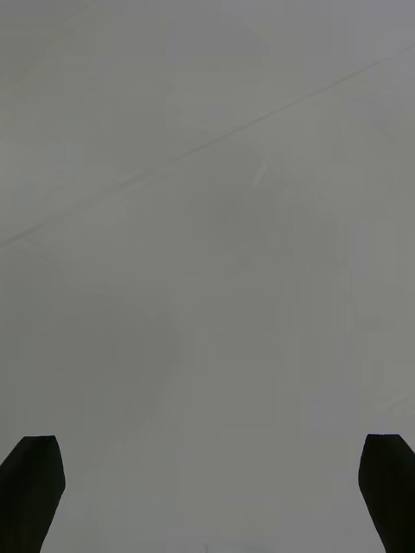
### Is point (158, 150) at a shallower depth than point (248, 403)? Yes or no?
no

### What distance is there between point (224, 225) and point (355, 451)?
roughly 0.179 metres

### Would point (145, 466) be farther from the viewpoint than point (224, 225)? Yes or no?
no

### depth of point (394, 253)
roughly 0.242 metres

### Work out how far point (355, 451) is from the camera's viewpoint.
roughly 0.211 metres

